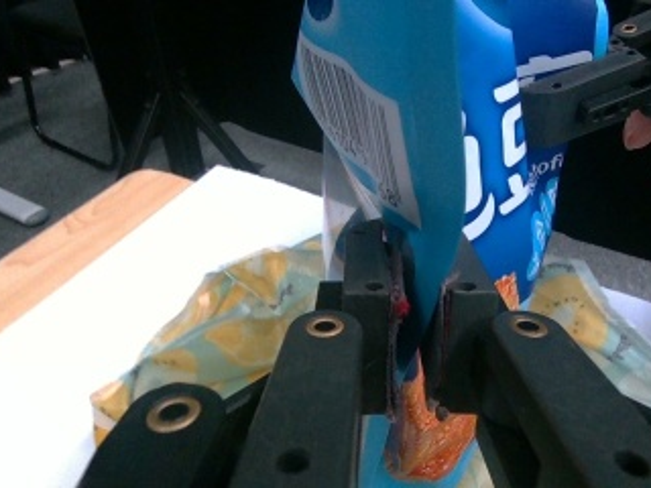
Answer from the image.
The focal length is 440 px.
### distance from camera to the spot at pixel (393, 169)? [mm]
82

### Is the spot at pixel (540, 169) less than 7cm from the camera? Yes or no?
no

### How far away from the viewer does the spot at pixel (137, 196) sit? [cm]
45.5

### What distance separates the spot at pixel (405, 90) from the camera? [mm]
68

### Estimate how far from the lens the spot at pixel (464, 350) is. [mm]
79

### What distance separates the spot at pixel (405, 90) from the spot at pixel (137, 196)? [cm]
43.6

